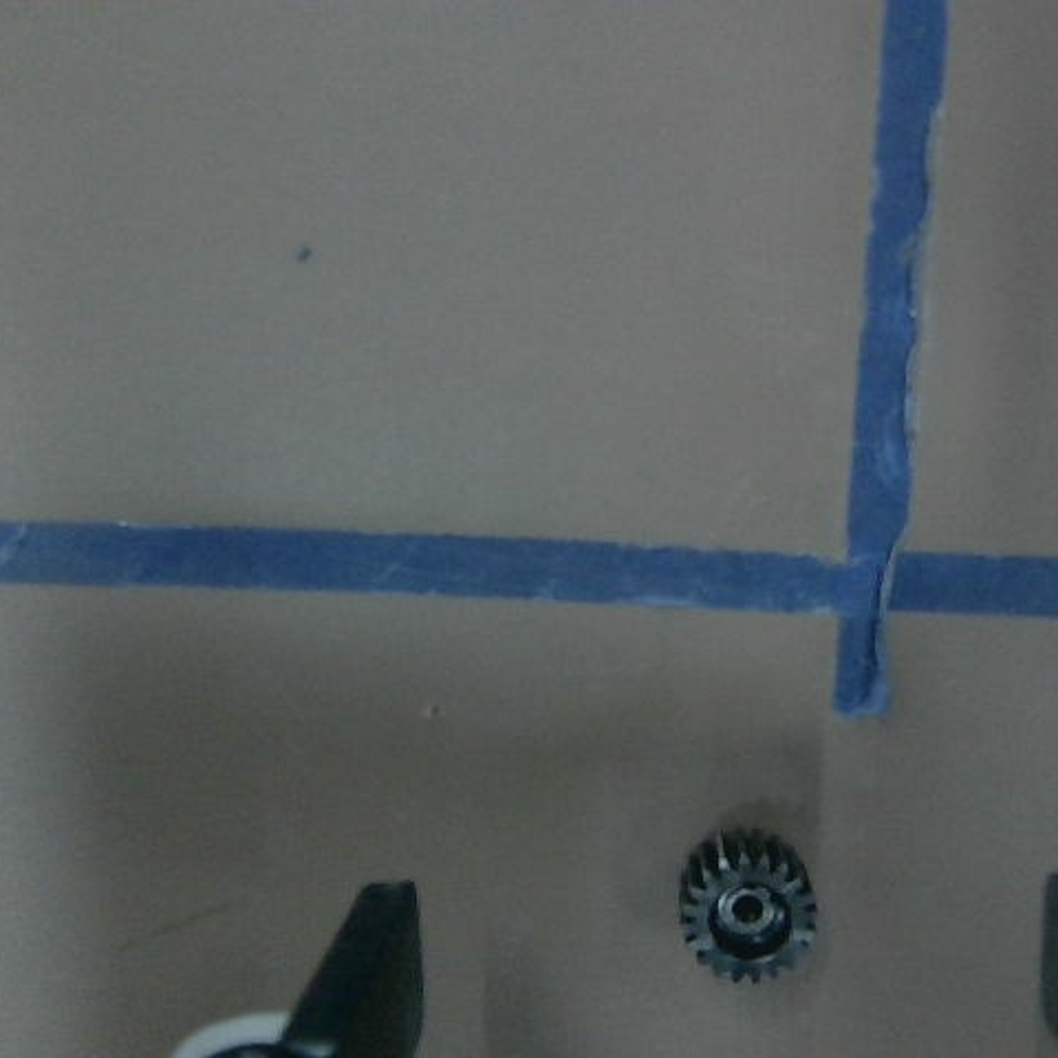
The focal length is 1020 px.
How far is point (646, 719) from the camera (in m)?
0.17
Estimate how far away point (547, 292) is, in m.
0.16
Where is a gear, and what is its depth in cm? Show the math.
Position in the image: (743, 887)
Edge pixels: (747, 832), (747, 977)
Apparent size = 977 - 832 = 145 px
Physical size ~ 2.3 cm
Depth = focal length * physical size / apparent size = 1020 * 2.3 / 145 = 16.2 cm
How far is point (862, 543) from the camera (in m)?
0.17
